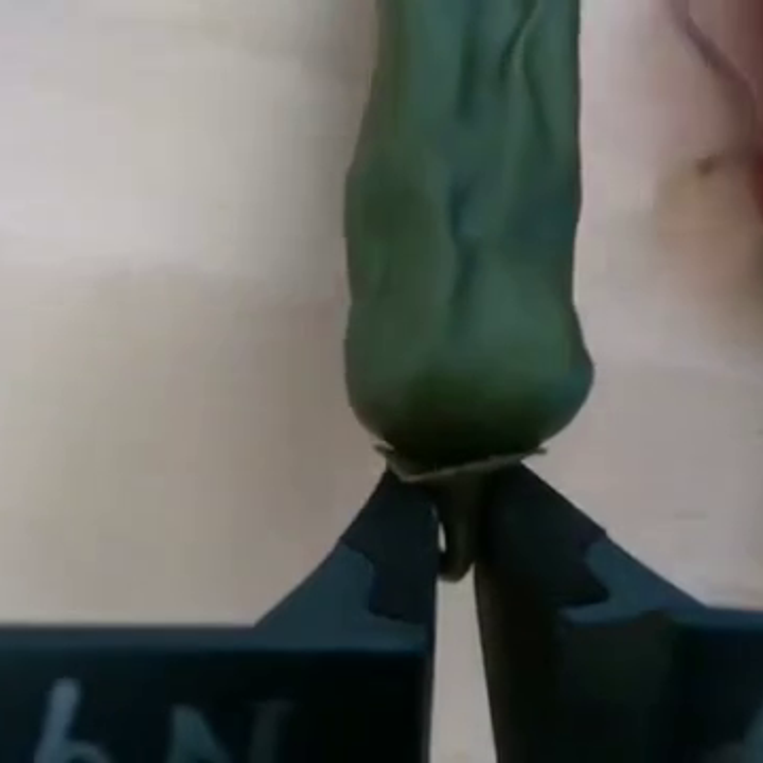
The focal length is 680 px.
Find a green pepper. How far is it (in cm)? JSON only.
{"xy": [469, 369], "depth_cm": 8.8}
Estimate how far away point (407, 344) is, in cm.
8.9
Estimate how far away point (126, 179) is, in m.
0.134
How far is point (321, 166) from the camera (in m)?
0.139
